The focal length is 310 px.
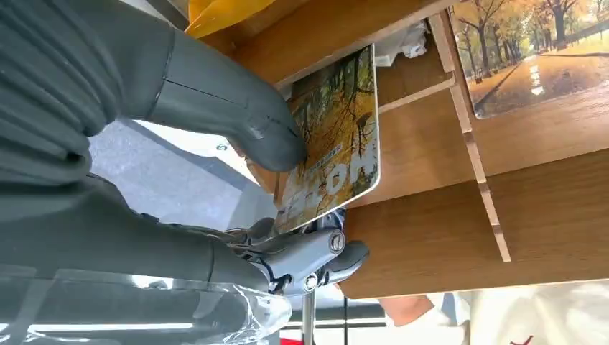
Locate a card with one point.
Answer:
[334,137]

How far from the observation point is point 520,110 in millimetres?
161

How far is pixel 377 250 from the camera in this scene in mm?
209
